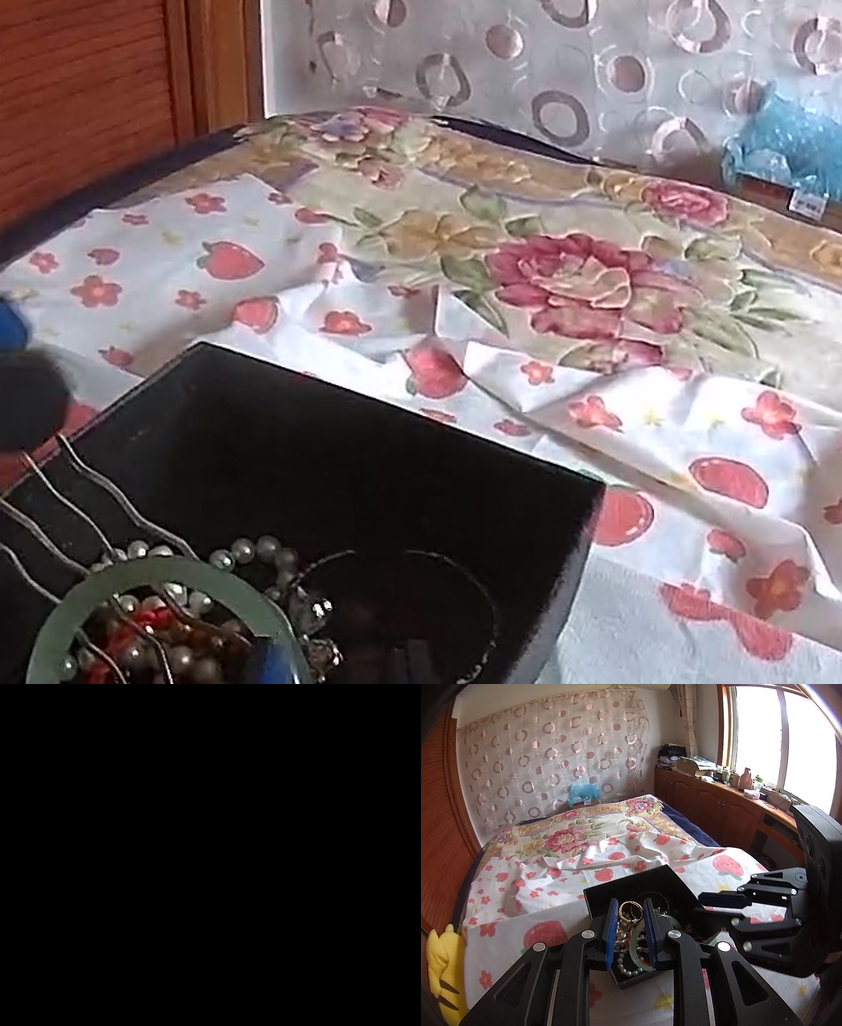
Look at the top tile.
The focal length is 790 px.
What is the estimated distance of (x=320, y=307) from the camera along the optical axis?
0.87m

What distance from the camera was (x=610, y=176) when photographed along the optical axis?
127.9 centimetres

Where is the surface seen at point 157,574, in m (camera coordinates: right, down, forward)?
(-0.057, 0.050, 0.161)

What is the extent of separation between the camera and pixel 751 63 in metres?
1.71

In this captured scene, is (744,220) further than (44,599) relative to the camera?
Yes

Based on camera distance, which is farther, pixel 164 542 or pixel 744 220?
pixel 744 220

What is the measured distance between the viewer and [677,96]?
1.83 m

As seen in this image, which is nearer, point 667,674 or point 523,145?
point 667,674

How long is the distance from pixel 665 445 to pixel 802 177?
1241 mm

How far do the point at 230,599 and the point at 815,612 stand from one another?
49.5 cm

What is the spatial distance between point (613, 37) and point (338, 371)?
4.814 ft

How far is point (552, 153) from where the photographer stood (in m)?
1.36

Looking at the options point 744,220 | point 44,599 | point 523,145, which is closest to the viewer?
point 44,599

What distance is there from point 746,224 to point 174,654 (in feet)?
3.82

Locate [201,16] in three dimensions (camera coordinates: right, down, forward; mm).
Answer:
(-352, -562, 1234)

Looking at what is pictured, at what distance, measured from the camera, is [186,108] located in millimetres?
1287

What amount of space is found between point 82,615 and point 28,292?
2.191 ft

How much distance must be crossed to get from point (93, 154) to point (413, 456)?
1086 mm

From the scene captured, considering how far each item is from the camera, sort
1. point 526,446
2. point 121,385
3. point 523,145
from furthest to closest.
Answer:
point 523,145
point 526,446
point 121,385

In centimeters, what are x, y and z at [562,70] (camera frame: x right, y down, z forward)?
(36.3, -69.3, 191.4)

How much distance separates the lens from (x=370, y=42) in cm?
210.6

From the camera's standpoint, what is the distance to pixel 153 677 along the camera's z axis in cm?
18.3

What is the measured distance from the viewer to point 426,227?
43.85 inches
